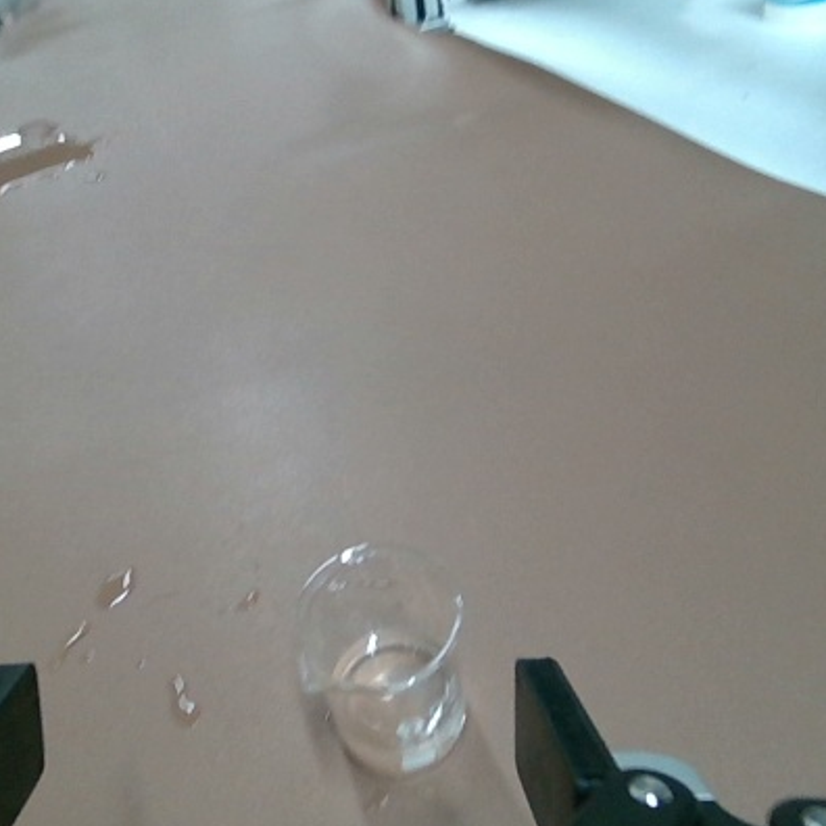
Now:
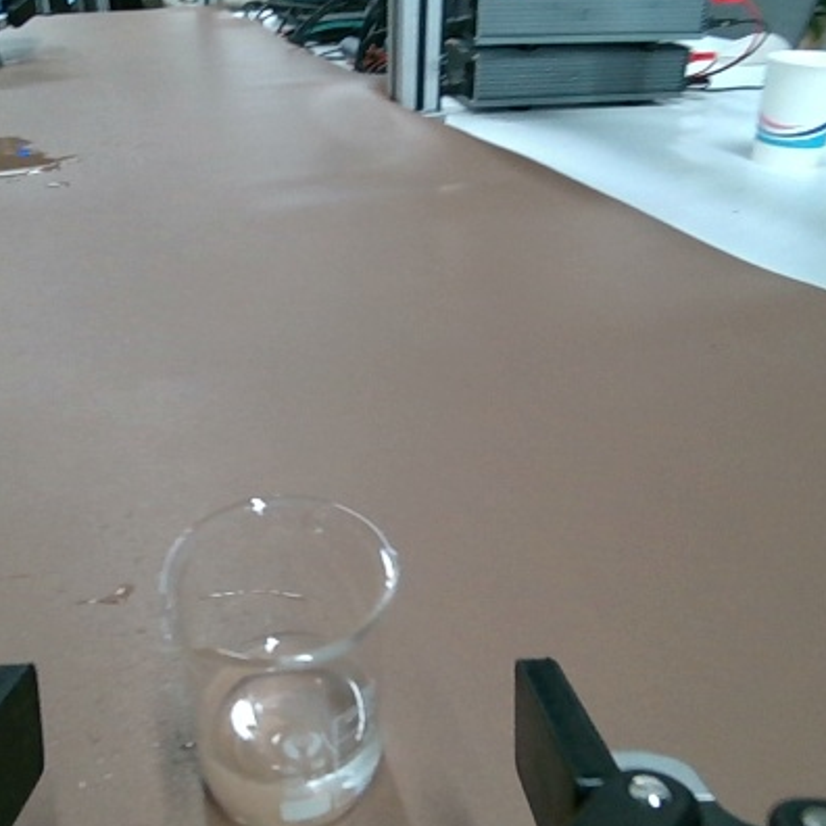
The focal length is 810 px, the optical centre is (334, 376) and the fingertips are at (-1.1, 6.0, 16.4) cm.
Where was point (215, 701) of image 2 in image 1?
[341, 682]
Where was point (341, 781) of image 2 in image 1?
[441, 735]
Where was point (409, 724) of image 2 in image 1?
[485, 680]
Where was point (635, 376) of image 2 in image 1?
[652, 325]
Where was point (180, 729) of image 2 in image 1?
[318, 705]
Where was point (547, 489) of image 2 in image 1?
[578, 461]
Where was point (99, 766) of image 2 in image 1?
[265, 739]
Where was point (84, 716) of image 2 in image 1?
[246, 703]
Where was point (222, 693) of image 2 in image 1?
[344, 674]
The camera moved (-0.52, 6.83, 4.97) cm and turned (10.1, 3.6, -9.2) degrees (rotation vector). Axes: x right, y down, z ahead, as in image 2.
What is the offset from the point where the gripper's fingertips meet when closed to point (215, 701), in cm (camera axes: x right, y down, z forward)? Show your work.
Same point in image 1: (341, 682)
Lens distortion: small
Corrected for the turn = (341, 682) rotated by (-10.1, -3.6, 9.2) degrees = (223, 852)
Parallax in y = 852 - 701 = 151 px
Pixels from centre = 852 - 376 = 476 px
Depth = (focal length * move down - pixels from centre * move ahead) / parallax = (810 * 6.83 - 476 * 4.97) / 151 = (5532.3 - 2365.72) / 151 = 3166.58 / 151 = 21.0 cm
Right of the camera = (x - centre x) * depth / focal length = (215 - 334) * 21.0 / 810 = -3.1 cm
Down from the camera = (y - centre y) * depth / focal length = (701 - 376) * 21.0 / 810 = 8.4 cm
Offset = (right, down, depth) - fingertips = (-3.1, 8.4, 21.0) - (-1.1, 6.0, 16.4) = (-2.0, 2.4, 4.6) cm
Between the fingers? no
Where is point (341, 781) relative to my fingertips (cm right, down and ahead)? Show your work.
Same point in image 1: (441, 735)
Lens distortion: small
Corrected for the turn = (441, 735) rotated by (-10.1, -3.6, 9.2) degrees = (321, 930)
Parallax in y = 930 - 781 = 149 px
Pixels from centre = 930 - 376 = 554 px
Depth = (focal length * move down - pixels from centre * move ahead) / parallax = (810 * 6.83 - 554 * 4.97) / 149 = (5532.3 - 2753.38) / 149 = 2778.92 / 149 = 18.7 cm
Right of the camera = (x - centre x) * depth / focal length = (341 - 334) * 18.7 / 810 = 0.2 cm
Down from the camera = (y - centre y) * depth / focal length = (781 - 376) * 18.7 / 810 = 9.3 cm
Offset = (right, down, depth) - fingertips = (0.2, 9.3, 18.7) - (-1.1, 6.0, 16.4) = (1.3, 3.3, 2.3) cm
Between the fingers? no
